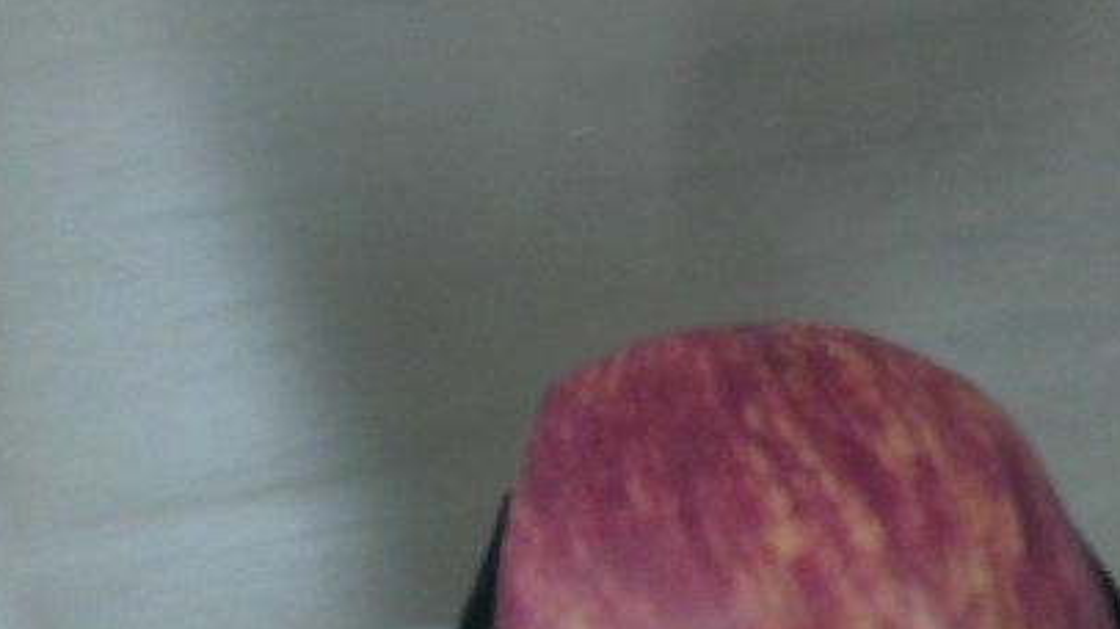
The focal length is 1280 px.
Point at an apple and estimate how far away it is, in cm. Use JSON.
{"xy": [798, 583], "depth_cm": 9.7}
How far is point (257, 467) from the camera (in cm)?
21.2
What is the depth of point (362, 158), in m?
0.202
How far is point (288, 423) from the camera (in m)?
0.211
